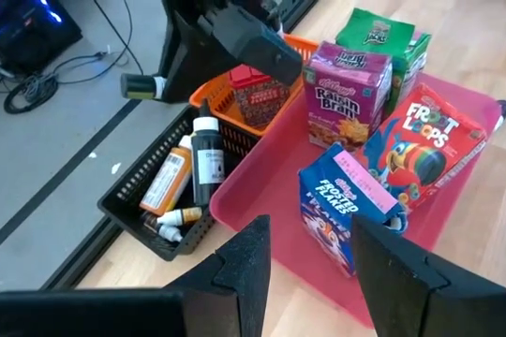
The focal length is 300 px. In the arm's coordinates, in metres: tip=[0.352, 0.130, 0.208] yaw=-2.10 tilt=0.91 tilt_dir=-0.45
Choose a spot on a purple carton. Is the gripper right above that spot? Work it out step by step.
Purple carton: at (347, 83)
Spot straight below the gripper: (313, 308)
Error right in the picture: about 0.039 m
Error up in the picture: about 0.163 m
Picture right, in the arm's axes = (cos(yaw), sin(yaw)) = (cos(-2.10), sin(-2.10)) = (-0.505, -0.863)
Picture up, in the arm's axes = (-sin(yaw), cos(yaw)) = (0.863, -0.505)
Move = error right * picture right + error up * picture up = 0.039 * (-0.505, -0.863) + 0.163 * (0.863, -0.505) = (0.121, -0.116) m
New position = tip + move = (0.352, 0.130) + (0.121, -0.116) = (0.473, 0.014) m
Distance to move = sqrt(0.121^2 + (-0.116)^2) = 0.168 m
Lined up (within 0.02 m)? 0.168 >= 0.02, so no
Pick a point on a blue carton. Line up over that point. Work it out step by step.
Blue carton: at (339, 217)
Spot straight below the gripper: (313, 308)
Error right in the picture: about 0.022 m
Error up in the picture: about 0.040 m
Picture right, in the arm's axes = (cos(yaw), sin(yaw)) = (cos(-2.10), sin(-2.10)) = (-0.505, -0.863)
Picture up, in the arm's axes = (-sin(yaw), cos(yaw)) = (0.863, -0.505)
Move = error right * picture right + error up * picture up = 0.022 * (-0.505, -0.863) + 0.040 * (0.863, -0.505) = (0.023, -0.039) m
New position = tip + move = (0.352, 0.130) + (0.023, -0.039) = (0.375, 0.091) m
Distance to move = sqrt(0.023^2 + (-0.039)^2) = 0.045 m
Lined up to begin with (within 0.02 m)? 0.045 >= 0.02, so no
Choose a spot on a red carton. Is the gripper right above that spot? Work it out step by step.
Red carton: at (424, 145)
Spot straight below the gripper: (313, 308)
Error right in the picture: about 0.105 m
Error up in the picture: about 0.119 m
Picture right, in the arm's axes = (cos(yaw), sin(yaw)) = (cos(-2.10), sin(-2.10)) = (-0.505, -0.863)
Picture up, in the arm's axes = (-sin(yaw), cos(yaw)) = (0.863, -0.505)
Move = error right * picture right + error up * picture up = 0.105 * (-0.505, -0.863) + 0.119 * (0.863, -0.505) = (0.050, -0.151) m
New position = tip + move = (0.352, 0.130) + (0.050, -0.151) = (0.402, -0.021) m
Distance to move = sqrt(0.050^2 + (-0.151)^2) = 0.159 m
Lined up (within 0.02 m)? 0.159 >= 0.02, so no
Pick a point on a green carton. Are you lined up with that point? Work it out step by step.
Green carton: at (382, 35)
Spot straight below the gripper: (313, 308)
Error right in the picture: about 0.077 m
Error up in the picture: about 0.215 m
Picture right, in the arm's axes = (cos(yaw), sin(yaw)) = (cos(-2.10), sin(-2.10)) = (-0.505, -0.863)
Picture up, in the arm's axes = (-sin(yaw), cos(yaw)) = (0.863, -0.505)
Move = error right * picture right + error up * picture up = 0.077 * (-0.505, -0.863) + 0.215 * (0.863, -0.505) = (0.147, -0.175) m
New position = tip + move = (0.352, 0.130) + (0.147, -0.175) = (0.499, -0.045) m
Distance to move = sqrt(0.147^2 + (-0.175)^2) = 0.229 m
Lined up (within 0.02 m)? 0.229 >= 0.02, so no
